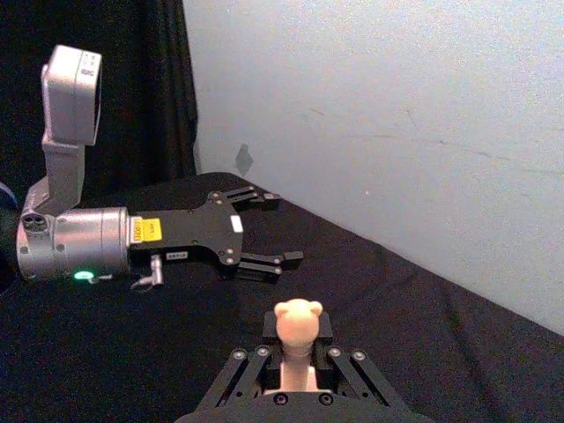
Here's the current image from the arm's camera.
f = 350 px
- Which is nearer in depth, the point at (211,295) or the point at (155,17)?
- the point at (211,295)
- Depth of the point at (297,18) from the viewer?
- 557 mm
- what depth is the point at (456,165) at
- 433 mm
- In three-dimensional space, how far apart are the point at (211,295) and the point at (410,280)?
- 263 mm
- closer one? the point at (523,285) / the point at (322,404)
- the point at (322,404)
